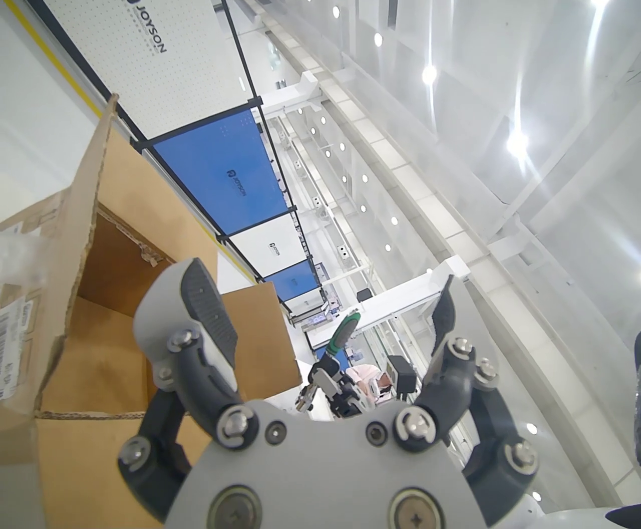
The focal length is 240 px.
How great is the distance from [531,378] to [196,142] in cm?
1066.3

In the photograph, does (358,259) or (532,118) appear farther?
(358,259)

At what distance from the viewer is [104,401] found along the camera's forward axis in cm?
33.2

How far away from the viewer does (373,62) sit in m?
9.81

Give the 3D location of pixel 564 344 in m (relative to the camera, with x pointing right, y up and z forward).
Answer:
(7.068, -2.411, 6.665)

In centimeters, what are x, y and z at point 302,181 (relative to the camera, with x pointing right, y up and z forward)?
(-120.3, 409.7, 1172.8)

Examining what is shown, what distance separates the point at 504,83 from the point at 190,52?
8.32 metres

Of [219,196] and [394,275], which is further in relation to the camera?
[394,275]

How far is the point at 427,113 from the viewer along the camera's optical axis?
878.0 centimetres

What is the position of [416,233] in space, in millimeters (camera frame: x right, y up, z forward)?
(3580, 1224, 9535)

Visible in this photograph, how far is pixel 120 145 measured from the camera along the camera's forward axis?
1.019 ft

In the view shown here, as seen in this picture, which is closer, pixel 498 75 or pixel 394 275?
pixel 498 75

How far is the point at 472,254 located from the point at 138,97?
9418 millimetres

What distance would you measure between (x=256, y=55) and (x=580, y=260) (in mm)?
15458

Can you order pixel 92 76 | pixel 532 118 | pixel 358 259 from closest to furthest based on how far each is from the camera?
1. pixel 92 76
2. pixel 532 118
3. pixel 358 259

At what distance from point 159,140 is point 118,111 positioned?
0.34 meters

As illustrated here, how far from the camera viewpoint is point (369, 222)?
1213.7 centimetres

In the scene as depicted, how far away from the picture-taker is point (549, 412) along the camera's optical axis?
278.92 inches

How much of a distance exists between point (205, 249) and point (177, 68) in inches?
82.16

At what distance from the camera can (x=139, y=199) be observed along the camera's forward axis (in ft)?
1.09

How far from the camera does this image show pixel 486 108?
7.01 m

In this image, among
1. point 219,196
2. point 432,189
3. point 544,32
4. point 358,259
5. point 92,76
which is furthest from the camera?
point 358,259

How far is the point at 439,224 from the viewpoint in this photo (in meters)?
8.84
